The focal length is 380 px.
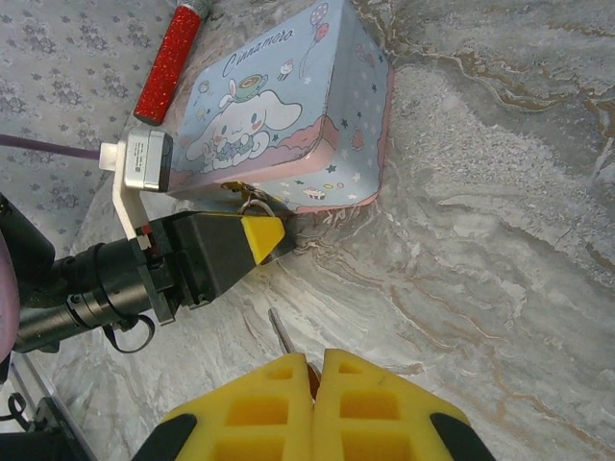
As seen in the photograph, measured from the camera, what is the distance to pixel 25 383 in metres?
0.575

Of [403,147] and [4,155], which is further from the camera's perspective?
[4,155]

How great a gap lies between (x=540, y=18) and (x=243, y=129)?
0.204 metres

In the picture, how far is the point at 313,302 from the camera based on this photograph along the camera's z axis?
272 mm

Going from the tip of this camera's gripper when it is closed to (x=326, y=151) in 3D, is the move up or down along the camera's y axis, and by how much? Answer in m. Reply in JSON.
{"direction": "up", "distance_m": 0.081}

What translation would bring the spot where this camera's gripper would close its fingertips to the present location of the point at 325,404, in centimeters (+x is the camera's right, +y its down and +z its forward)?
(0.2, -0.5, -2.7)

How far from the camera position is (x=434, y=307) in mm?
215

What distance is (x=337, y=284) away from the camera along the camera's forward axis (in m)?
0.264

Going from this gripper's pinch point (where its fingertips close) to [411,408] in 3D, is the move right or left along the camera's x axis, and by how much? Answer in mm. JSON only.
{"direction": "right", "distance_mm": 17}

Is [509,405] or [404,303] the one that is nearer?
[509,405]

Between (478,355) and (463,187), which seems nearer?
(478,355)

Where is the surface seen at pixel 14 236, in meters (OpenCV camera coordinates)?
(-0.167, 0.003, 0.211)

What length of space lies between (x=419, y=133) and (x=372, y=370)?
218 mm

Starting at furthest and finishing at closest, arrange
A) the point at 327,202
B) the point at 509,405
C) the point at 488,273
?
1. the point at 327,202
2. the point at 488,273
3. the point at 509,405

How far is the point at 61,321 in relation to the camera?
24.8 centimetres

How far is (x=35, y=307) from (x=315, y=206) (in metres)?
0.202

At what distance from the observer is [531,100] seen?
8.63 inches

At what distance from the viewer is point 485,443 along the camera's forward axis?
177 mm

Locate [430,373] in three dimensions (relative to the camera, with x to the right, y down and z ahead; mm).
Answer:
(67, 78, 204)

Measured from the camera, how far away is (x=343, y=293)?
25.8 cm

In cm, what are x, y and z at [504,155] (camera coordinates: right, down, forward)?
(11.5, -4.5, 21.9)

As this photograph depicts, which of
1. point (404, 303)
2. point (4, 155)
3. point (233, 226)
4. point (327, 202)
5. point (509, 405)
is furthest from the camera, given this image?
point (4, 155)

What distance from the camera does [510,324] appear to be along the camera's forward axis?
0.187 meters

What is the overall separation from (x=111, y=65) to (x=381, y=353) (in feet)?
2.461

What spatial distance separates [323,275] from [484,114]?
15.1 centimetres

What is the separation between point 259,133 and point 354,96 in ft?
0.218

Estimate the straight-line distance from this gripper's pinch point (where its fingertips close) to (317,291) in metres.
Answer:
0.180
